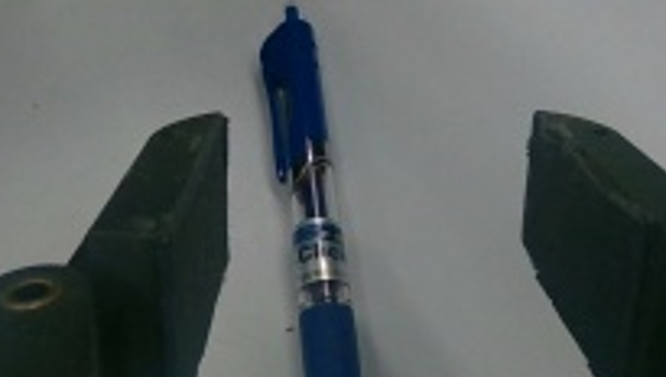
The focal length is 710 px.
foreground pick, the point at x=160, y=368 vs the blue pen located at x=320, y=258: The point at x=160, y=368
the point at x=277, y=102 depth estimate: 184mm
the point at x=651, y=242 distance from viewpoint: 73mm
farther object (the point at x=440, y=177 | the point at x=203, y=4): The point at x=203, y=4
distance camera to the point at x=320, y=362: 146mm
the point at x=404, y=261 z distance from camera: 165mm
